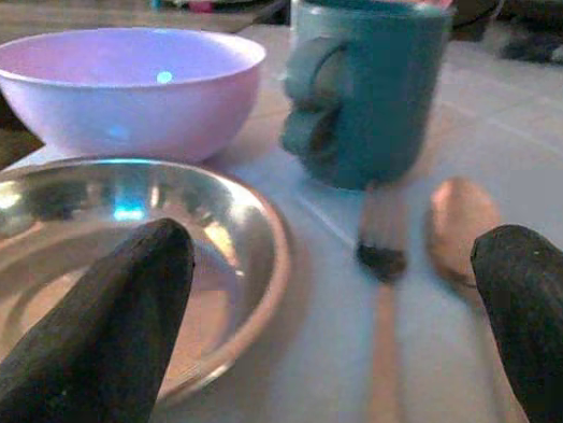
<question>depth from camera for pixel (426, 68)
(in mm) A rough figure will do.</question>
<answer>199</answer>
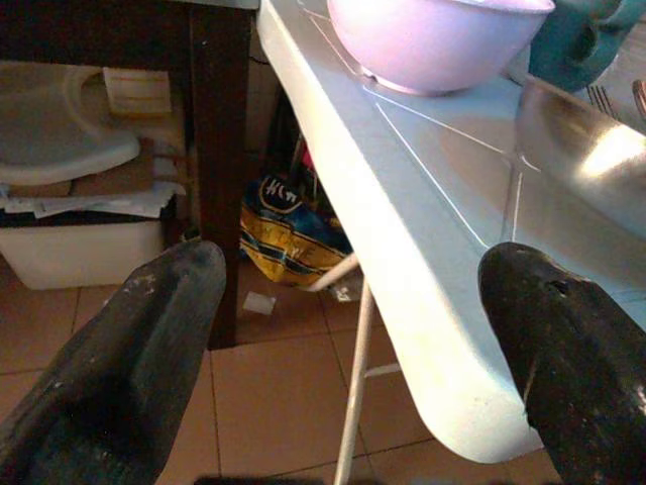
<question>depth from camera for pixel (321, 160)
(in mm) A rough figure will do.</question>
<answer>263</answer>
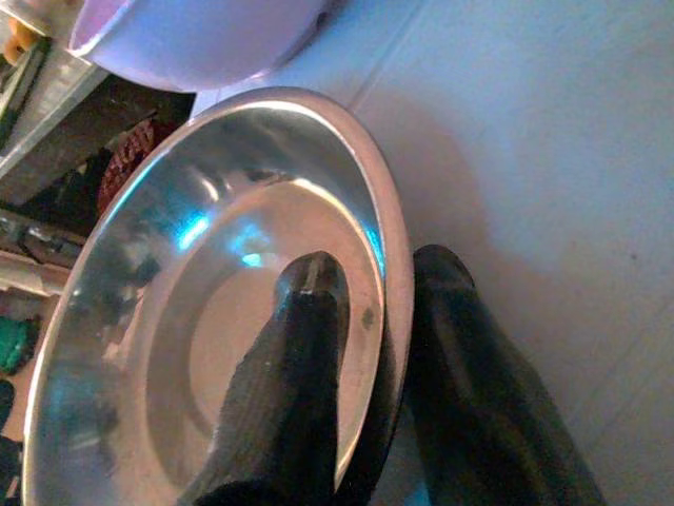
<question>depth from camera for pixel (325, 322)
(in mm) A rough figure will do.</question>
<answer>74</answer>
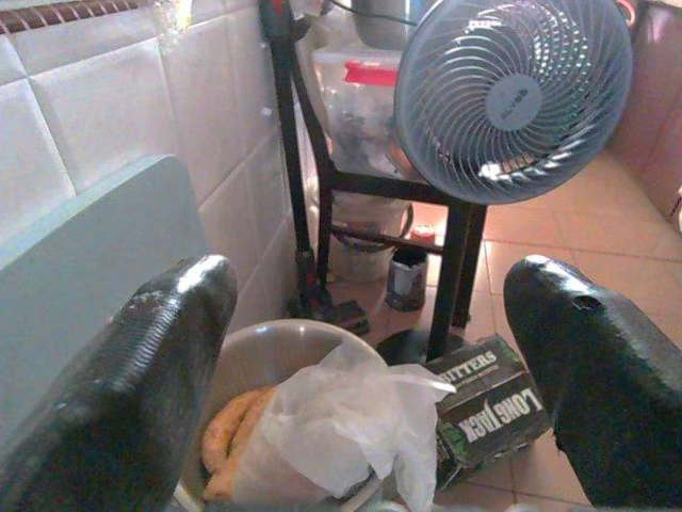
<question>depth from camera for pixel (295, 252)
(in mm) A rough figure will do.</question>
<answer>1005</answer>
